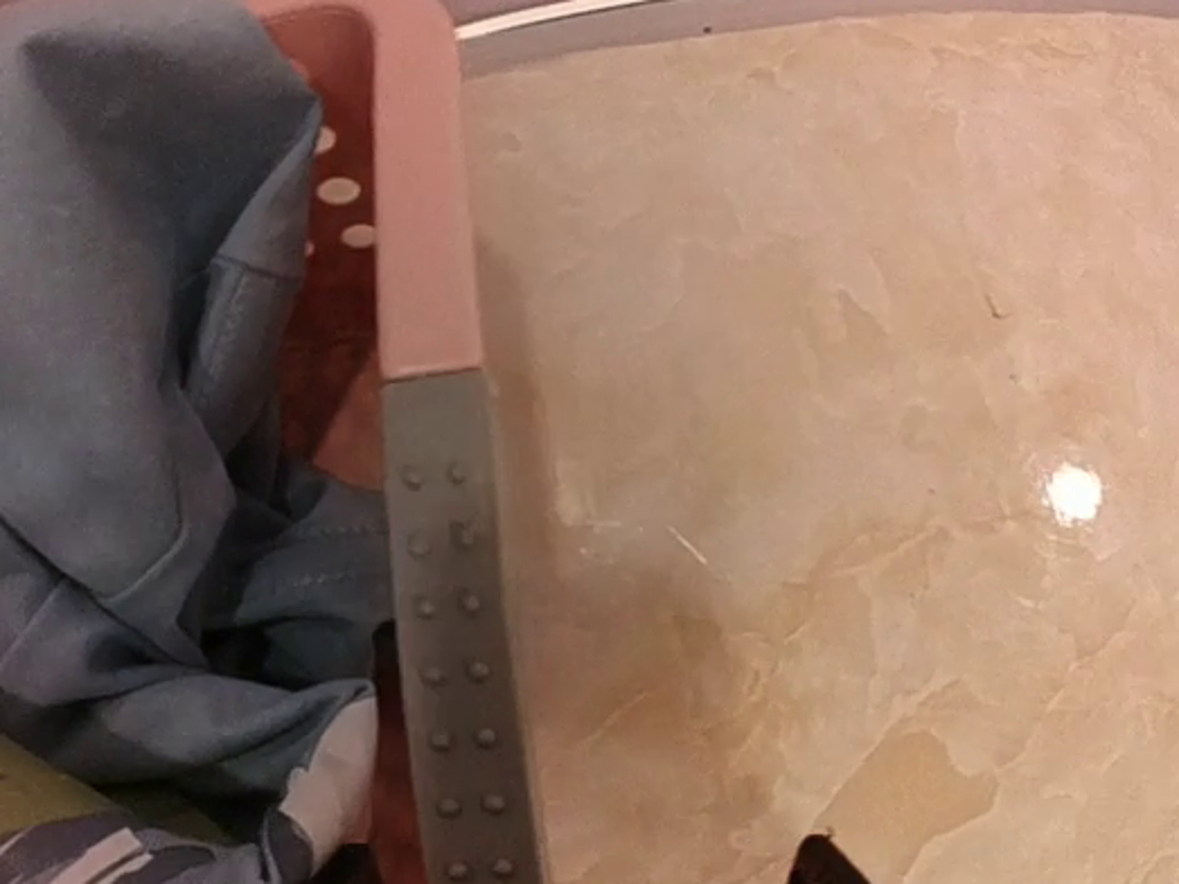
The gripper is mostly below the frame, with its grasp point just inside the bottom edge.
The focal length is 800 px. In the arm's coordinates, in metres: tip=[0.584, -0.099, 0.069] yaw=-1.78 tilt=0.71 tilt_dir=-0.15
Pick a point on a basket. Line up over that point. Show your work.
Basket: at (373, 41)
Going straight down, the gripper lands at: (582, 878)
Offset right in the image ≈ -0.026 m
Offset up in the image ≈ 0.111 m
Image right, in the arm's axes = (cos(yaw), sin(yaw)) = (cos(-1.78), sin(-1.78)) = (-0.208, -0.978)
Image up, in the arm's axes = (-sin(yaw), cos(yaw)) = (0.978, -0.208)
Move = offset right * image right + offset up * image up = -0.026 * (-0.208, -0.978) + 0.111 * (0.978, -0.208) = (0.114, 0.002) m
Goal = tip + move = (0.584, -0.099) + (0.114, 0.002) = (0.698, -0.097) m
Distance to move = sqrt(0.114^2 + 0.002^2) = 0.114 m
Lined up already (within 0.02 m)? 0.114 >= 0.02, so no
